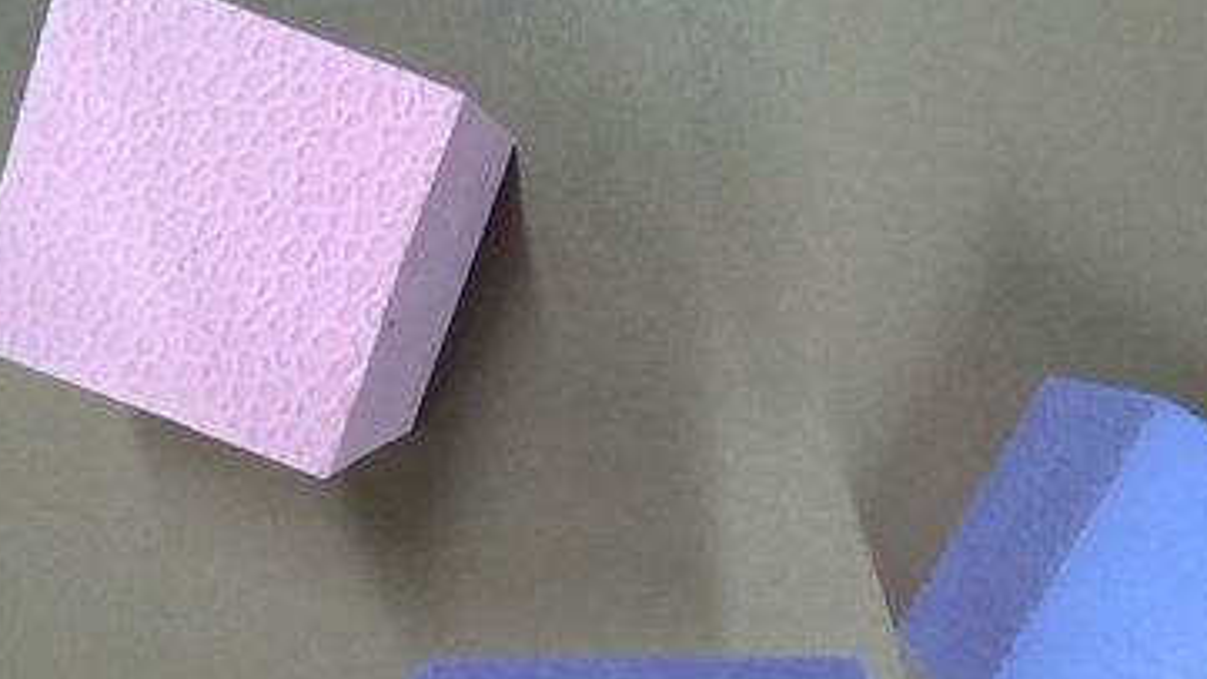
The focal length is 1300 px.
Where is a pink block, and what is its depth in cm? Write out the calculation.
Pixel: (239, 212)
Endpoints: (154, 414), (298, 32)
Apparent size = √((298 - 154)² + (414 - 32)²) = 408 px
Physical size ≈ 6.0 cm
Depth = focal length × physical size / apparent size = 1300 × 6.0 / 408 = 19.1 cm
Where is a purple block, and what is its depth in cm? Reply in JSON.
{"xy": [1151, 613], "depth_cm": 20.4}
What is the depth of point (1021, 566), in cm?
21.7
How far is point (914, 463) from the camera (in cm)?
26.0
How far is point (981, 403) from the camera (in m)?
0.259
